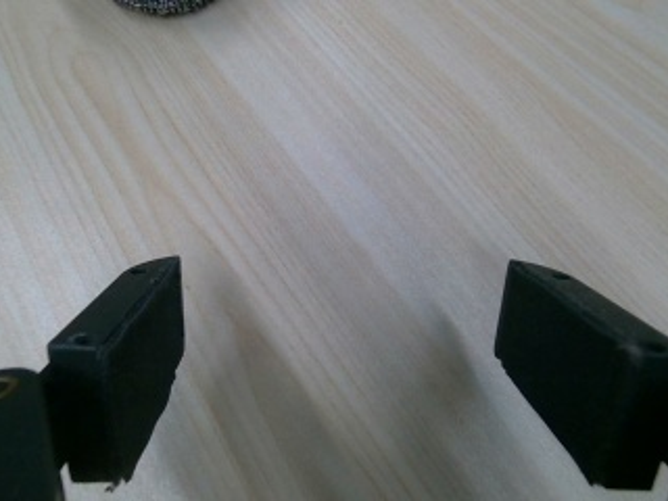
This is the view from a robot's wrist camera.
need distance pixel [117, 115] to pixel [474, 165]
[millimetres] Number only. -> 111
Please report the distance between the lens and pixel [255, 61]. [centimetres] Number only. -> 14.6
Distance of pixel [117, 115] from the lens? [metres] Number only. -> 0.136
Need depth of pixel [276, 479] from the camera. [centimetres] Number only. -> 10.8
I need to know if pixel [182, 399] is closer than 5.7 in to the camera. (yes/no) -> Yes.
